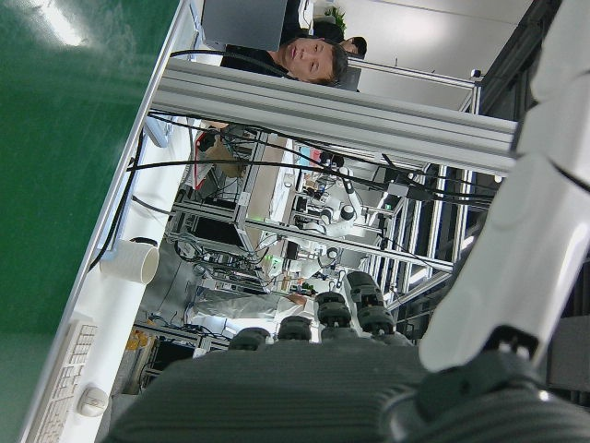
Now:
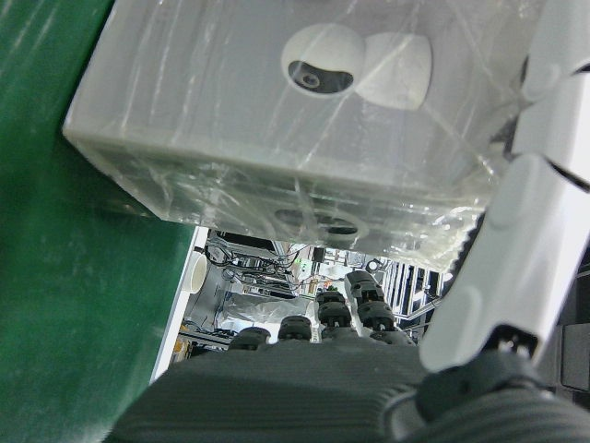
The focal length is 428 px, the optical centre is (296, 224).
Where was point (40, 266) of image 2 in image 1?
out of view
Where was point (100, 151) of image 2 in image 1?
out of view
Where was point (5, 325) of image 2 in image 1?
out of view
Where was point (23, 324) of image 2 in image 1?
out of view
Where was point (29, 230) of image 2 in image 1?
out of view
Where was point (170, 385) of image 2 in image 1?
on the gripper
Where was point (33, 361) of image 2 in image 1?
out of view
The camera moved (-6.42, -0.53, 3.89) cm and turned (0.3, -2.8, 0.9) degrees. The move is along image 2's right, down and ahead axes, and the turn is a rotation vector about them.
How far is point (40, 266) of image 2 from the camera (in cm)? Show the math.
In image 1: out of view, so can't triangulate
Depth ≈ 15.3 cm
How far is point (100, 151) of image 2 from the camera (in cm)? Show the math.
In image 1: out of view, so can't triangulate
Depth ≈ 14.6 cm
